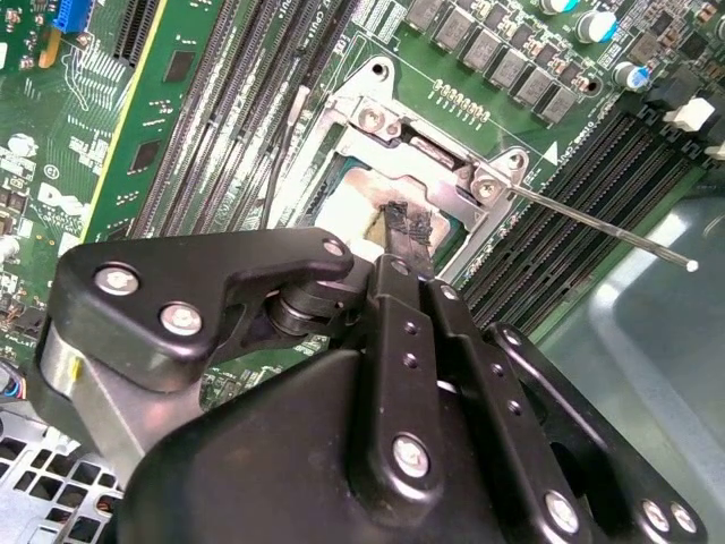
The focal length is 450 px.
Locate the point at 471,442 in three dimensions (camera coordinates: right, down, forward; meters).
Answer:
(0.020, 0.031, 0.081)

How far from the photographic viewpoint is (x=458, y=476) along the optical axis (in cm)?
7.2

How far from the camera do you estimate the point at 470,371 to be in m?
0.092

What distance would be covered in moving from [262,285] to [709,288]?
5.66 inches

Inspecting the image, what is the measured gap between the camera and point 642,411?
0.144m

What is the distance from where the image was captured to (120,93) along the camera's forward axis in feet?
0.474

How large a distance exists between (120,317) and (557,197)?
0.481 feet

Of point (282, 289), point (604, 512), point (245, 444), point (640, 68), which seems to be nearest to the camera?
point (245, 444)

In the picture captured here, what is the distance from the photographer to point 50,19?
0.123m

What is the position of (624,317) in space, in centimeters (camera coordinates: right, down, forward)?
(9.9, 1.8, 16.8)

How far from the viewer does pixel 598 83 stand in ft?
0.471

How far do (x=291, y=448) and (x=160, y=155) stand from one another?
0.393 feet

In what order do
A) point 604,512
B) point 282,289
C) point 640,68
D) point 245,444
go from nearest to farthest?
point 245,444 → point 604,512 → point 282,289 → point 640,68

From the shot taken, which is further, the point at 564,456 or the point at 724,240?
the point at 724,240

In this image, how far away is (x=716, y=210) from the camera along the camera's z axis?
0.509 feet

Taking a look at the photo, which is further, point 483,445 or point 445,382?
point 445,382

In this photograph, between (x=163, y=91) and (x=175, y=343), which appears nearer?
(x=175, y=343)

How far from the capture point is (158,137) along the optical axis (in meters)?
0.139

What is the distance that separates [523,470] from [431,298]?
0.186ft

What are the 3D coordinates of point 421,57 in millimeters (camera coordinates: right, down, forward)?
(19, -66, 139)

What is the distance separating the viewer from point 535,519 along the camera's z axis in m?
0.061

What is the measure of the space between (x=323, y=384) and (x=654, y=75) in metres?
0.144

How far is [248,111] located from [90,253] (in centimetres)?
8.8
